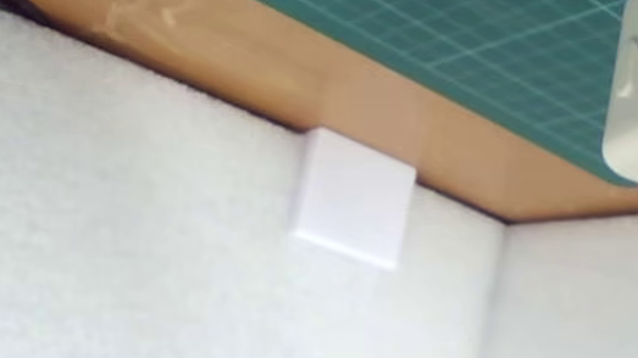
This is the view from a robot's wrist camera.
Check whether pixel [504, 7] lies at a greater depth than pixel [481, 319]. Write 1 for yes and 0 for no. -> 0
Give the 3D distance separating pixel [206, 172] and pixel [481, 319]. A rough figure will do. -> about 22 centimeters
Tell me the distance from the viewpoint to pixel [194, 166]. A rough figure will do. -> about 51 centimeters
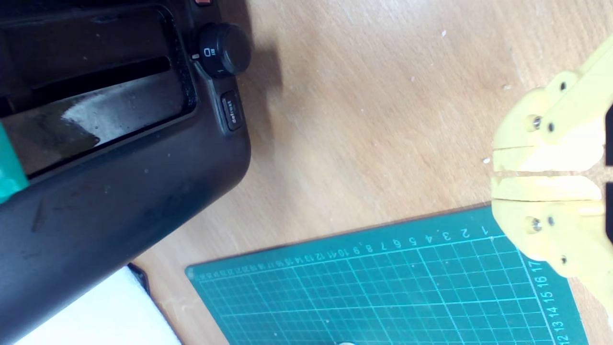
Check whether pixel [433, 316] lies at a greater depth than the small side button at [230, 112]. Write 1 for yes and 0 for no. -> 1
Give the 3D distance separating the small side button at [230, 112] and pixel [421, 61]. A rough figure will do. -> about 15 centimeters
Tell me the distance from the viewpoint to pixel [421, 61]. A rough figure will do. -> about 25 centimeters
